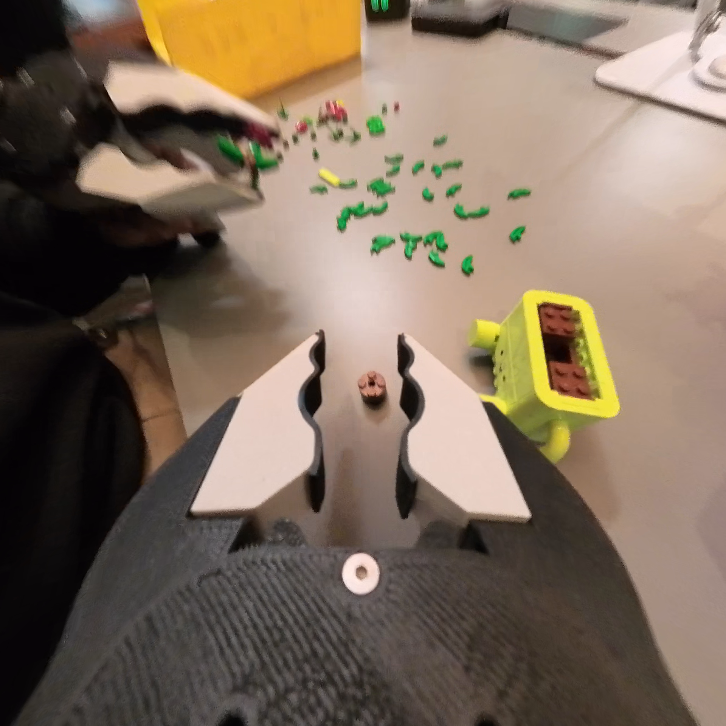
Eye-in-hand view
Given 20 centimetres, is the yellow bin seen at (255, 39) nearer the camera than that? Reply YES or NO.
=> NO
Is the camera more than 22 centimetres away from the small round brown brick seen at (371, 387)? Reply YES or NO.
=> NO
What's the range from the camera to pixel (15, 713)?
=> 12.3 centimetres
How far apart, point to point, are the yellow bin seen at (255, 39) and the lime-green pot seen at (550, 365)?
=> 56.6 centimetres
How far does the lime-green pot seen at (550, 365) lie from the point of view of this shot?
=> 13.5 centimetres
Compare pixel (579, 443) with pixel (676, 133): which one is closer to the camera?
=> pixel (579, 443)
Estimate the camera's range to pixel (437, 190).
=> 28.2 centimetres
